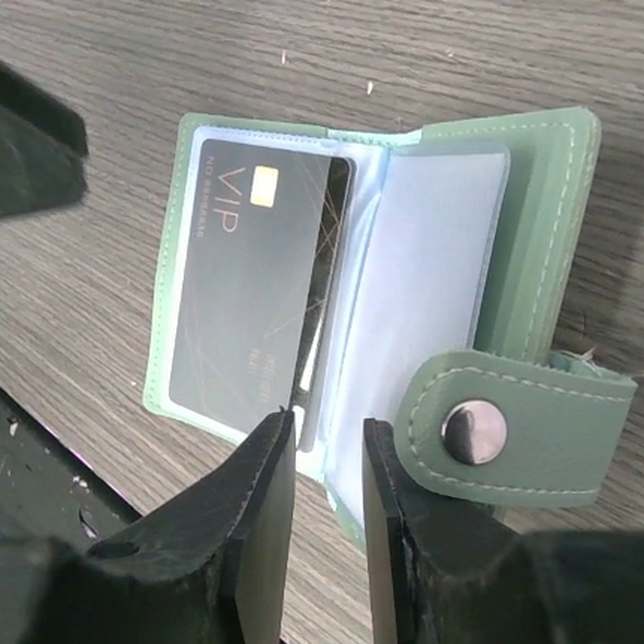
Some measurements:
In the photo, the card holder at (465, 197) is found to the right of the gripper.
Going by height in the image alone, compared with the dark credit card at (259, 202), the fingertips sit lower.
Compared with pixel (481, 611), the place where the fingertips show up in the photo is higher.
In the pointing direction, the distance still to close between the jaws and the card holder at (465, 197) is 0.022 m.
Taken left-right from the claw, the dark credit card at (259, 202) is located 0.020 m to the left.
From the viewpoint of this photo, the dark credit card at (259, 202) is 0.189 m away.
